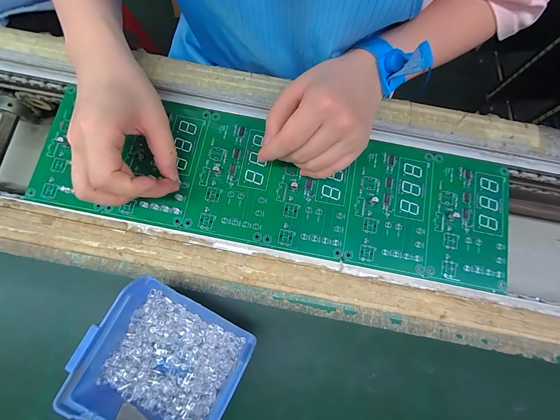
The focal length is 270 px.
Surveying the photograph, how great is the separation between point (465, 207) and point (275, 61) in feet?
0.779

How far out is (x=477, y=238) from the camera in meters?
0.255

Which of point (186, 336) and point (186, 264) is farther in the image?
point (186, 264)

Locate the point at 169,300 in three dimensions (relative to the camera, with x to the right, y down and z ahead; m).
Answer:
(-0.088, 0.072, 0.214)

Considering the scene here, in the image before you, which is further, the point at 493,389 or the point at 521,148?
the point at 521,148

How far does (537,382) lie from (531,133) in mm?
228

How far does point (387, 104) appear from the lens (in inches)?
10.76

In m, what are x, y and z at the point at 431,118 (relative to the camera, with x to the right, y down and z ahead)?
(0.153, -0.093, 0.270)

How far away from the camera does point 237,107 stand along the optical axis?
27.1 cm

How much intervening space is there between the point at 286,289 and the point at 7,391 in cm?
23.9

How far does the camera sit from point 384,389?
0.220 meters

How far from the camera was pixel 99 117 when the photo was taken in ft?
0.615

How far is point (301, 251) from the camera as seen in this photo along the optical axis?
25.1cm

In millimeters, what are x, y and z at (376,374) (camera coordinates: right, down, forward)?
(80, 137, 222)

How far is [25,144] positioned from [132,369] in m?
0.363

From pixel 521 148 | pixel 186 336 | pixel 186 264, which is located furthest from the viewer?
pixel 521 148

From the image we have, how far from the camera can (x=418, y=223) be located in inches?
10.17

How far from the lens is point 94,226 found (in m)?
0.243

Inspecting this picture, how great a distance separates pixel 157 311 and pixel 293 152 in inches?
6.68

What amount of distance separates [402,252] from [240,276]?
152mm

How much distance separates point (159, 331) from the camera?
0.215 metres

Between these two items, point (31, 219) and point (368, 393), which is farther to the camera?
point (31, 219)

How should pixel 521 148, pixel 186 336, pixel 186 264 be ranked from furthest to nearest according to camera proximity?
pixel 521 148, pixel 186 264, pixel 186 336
